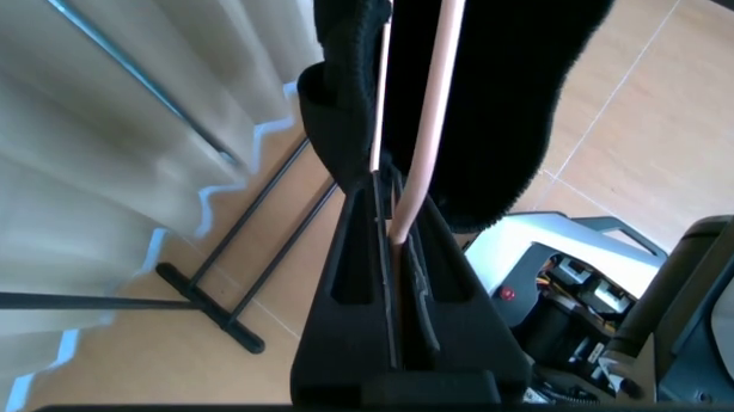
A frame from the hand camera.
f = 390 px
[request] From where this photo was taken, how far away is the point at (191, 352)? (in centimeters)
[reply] 116.6
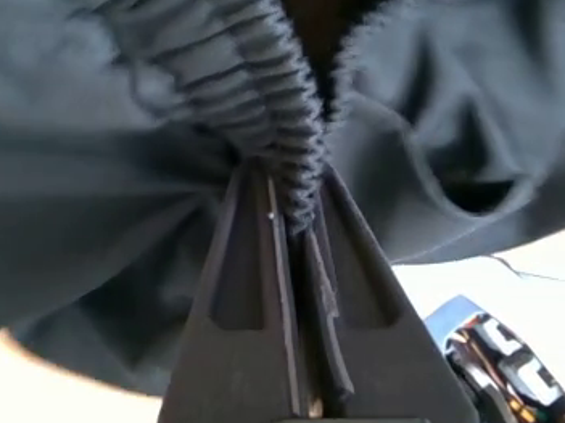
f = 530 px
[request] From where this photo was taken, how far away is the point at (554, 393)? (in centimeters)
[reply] 92.4
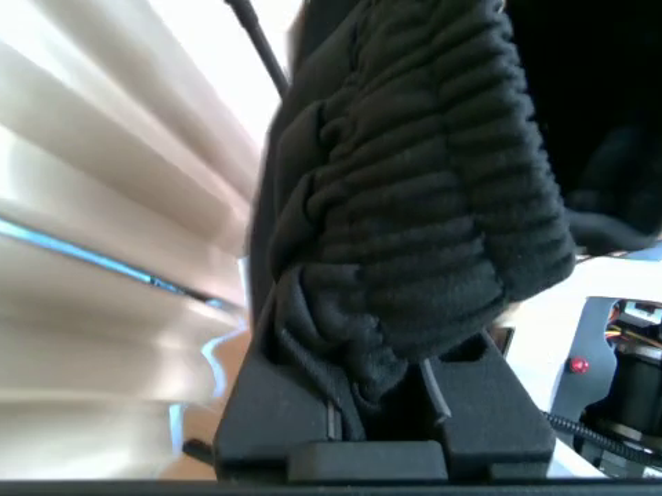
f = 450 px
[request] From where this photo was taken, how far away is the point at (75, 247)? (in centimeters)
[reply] 71.6
